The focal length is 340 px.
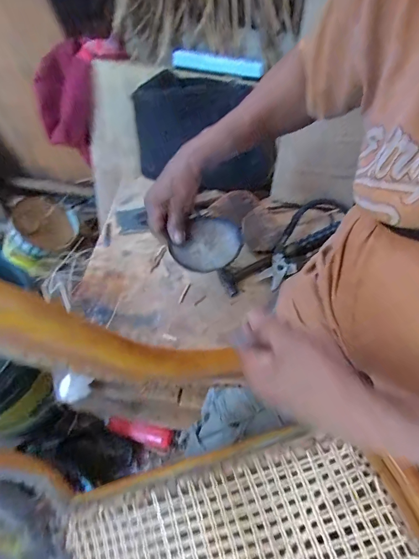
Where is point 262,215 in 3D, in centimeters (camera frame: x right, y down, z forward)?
(10.0, -12.1, 63.6)

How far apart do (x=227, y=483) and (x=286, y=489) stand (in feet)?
0.199

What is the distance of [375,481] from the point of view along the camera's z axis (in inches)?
12.68

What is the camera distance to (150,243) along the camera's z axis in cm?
60.6

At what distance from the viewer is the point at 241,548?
0.331m

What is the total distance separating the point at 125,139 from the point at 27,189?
0.511m

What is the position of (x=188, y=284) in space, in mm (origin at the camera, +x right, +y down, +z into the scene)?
(-36, 9, 565)

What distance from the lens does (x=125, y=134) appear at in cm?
75.1

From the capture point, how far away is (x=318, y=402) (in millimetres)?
259

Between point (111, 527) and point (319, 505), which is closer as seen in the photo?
point (319, 505)

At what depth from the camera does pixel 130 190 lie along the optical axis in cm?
67.5

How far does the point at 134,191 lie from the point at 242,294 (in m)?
0.312

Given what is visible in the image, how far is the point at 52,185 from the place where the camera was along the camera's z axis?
108.7 cm

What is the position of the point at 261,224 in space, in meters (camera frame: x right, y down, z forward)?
(0.097, -0.101, 0.622)

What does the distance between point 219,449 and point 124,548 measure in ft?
0.465

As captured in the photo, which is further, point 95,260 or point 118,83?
point 118,83

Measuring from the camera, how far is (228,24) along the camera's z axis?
0.633 m

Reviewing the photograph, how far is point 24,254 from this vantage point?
0.861 m

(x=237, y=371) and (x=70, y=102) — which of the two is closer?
(x=237, y=371)

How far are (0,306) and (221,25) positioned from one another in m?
0.687

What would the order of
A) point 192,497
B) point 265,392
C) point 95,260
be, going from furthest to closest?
point 95,260, point 192,497, point 265,392

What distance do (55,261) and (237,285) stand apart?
52.2cm

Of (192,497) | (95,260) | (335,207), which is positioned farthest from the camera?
(335,207)
